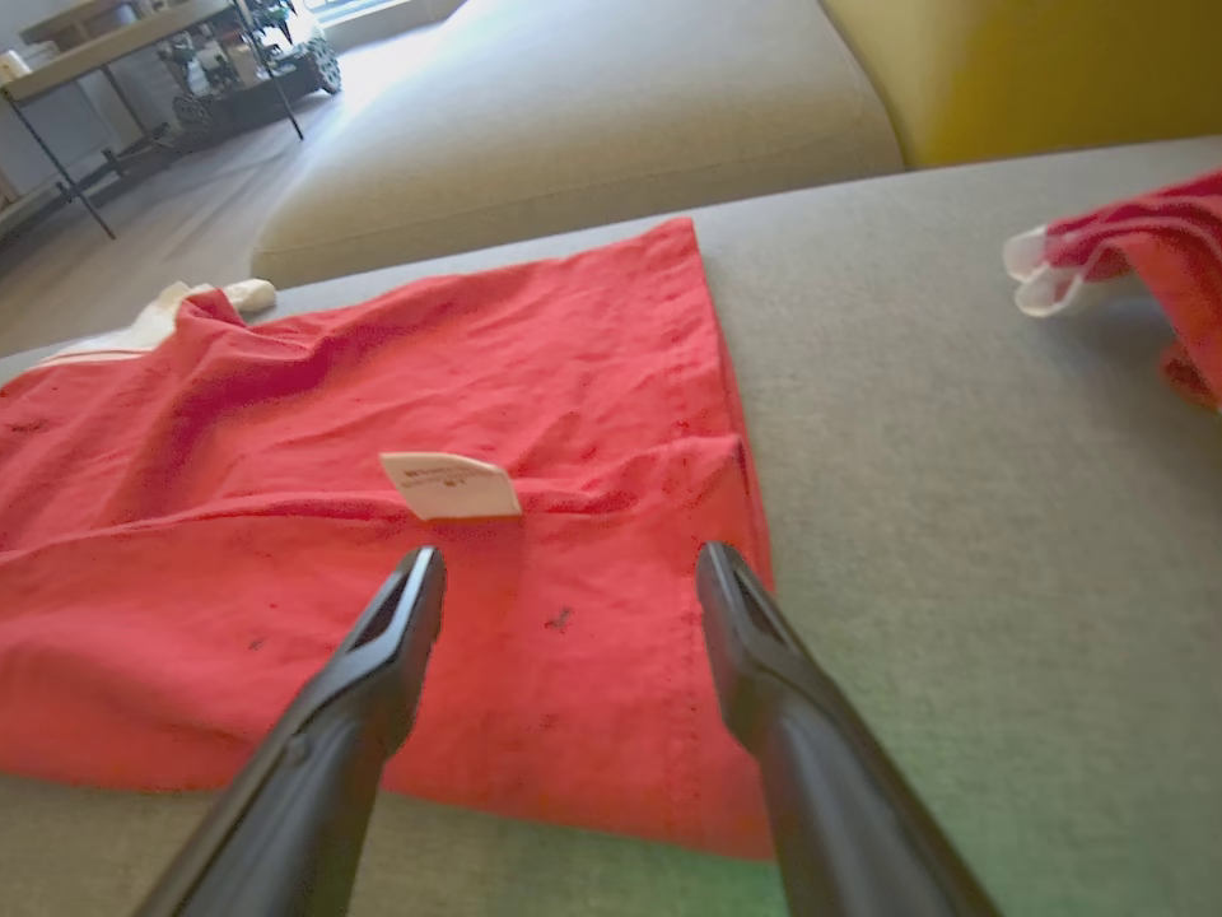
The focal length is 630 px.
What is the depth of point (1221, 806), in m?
0.101
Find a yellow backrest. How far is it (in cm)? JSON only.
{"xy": [1081, 64], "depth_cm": 33.5}
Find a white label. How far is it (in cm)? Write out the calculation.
Location: (449, 485)
Edge pixels: (395, 487), (513, 487)
Size in pixels = 513 - 395 = 118 px
Real size ≈ 3.1 cm
Depth = focal length · real size / size in pixels = 630 · 3.1 / 118 = 16.6 cm
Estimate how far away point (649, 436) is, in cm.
18.3
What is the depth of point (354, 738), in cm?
7.4
